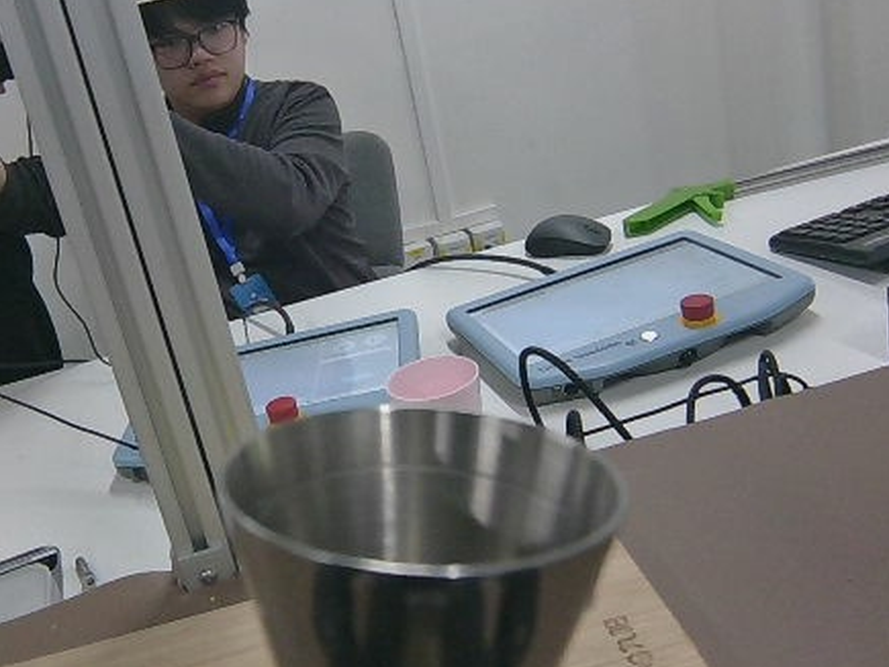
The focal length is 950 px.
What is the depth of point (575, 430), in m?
0.640
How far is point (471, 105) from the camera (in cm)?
241.9
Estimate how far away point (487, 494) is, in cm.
17.2
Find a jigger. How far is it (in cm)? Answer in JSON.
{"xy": [422, 549], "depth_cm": 17.2}
